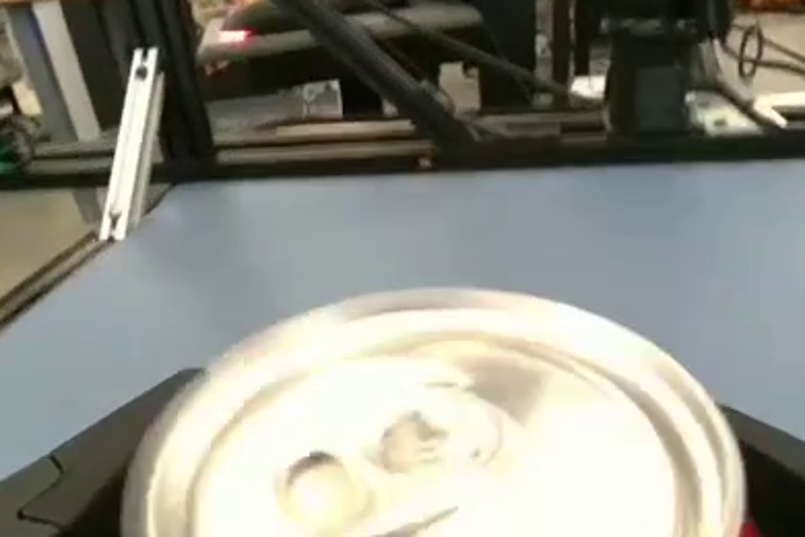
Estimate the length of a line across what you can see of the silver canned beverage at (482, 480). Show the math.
Physical size ≈ 6.4 cm
Edges: (129, 480), (742, 480)
Apparent size = 742 − 129 = 613 px
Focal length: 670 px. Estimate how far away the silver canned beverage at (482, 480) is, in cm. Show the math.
Distance from the camera = focal length × physical size / apparent size = 670 × 6.4 / 613 = 7.0 cm
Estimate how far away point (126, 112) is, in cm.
50.1
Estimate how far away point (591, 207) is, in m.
0.412
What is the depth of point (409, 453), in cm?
7.5
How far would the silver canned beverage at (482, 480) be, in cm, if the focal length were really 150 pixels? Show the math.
Distance from the camera = focal length × physical size / apparent size = 150 × 6.4 / 613 = 1.6 cm
